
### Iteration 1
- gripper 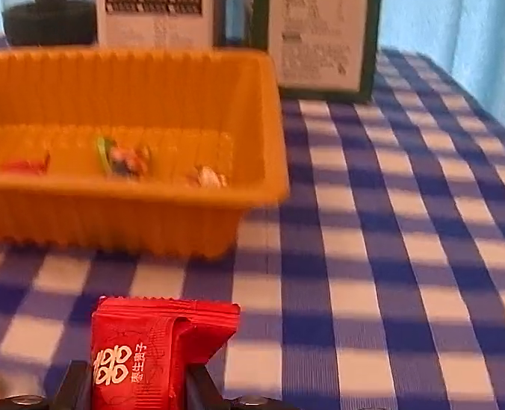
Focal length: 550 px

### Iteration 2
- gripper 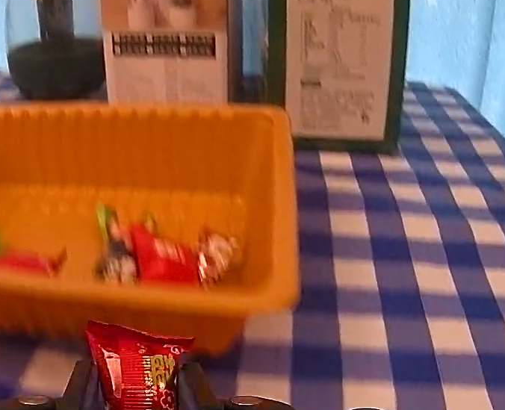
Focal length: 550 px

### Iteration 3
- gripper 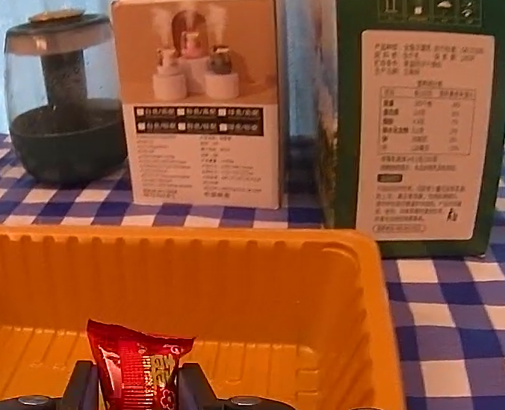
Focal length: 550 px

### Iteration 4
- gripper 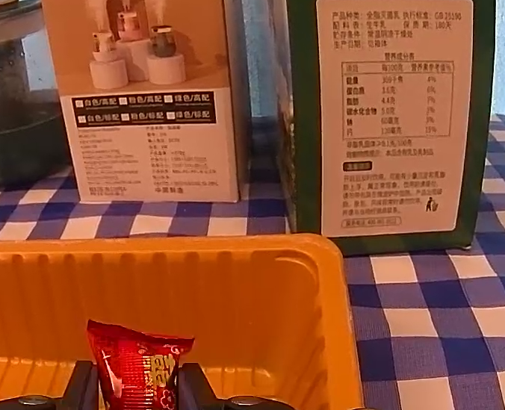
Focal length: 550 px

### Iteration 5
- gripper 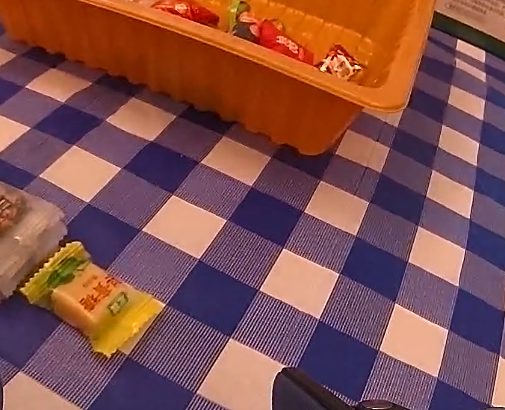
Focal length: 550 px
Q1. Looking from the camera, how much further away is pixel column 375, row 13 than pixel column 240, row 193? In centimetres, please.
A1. 12.9 cm behind.

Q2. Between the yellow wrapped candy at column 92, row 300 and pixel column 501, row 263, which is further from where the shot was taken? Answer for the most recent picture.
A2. Looks like pixel column 501, row 263.

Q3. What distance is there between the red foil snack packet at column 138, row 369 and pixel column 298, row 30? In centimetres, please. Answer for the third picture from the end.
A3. Around 46.7 cm.

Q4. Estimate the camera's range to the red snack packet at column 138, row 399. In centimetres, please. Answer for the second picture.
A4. 12.9 cm from the camera.

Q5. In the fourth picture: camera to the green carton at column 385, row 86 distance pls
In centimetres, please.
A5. Roughly 31.4 cm.

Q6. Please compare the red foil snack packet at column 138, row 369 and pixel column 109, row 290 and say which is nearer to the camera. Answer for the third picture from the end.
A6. The nearer one is the red foil snack packet at column 138, row 369.

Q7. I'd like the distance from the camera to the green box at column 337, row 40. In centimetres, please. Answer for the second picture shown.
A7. About 47.1 cm.

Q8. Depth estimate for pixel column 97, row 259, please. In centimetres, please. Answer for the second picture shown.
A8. Around 36.1 cm.

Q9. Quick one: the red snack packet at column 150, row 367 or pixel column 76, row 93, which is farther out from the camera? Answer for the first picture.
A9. The farther one is pixel column 76, row 93.

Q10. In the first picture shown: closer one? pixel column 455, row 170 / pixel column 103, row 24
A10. It looks like pixel column 455, row 170 is nearer.

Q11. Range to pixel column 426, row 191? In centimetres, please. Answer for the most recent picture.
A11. Close to 30.2 cm.

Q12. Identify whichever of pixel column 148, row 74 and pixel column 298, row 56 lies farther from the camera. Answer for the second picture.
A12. I'd go with pixel column 148, row 74.

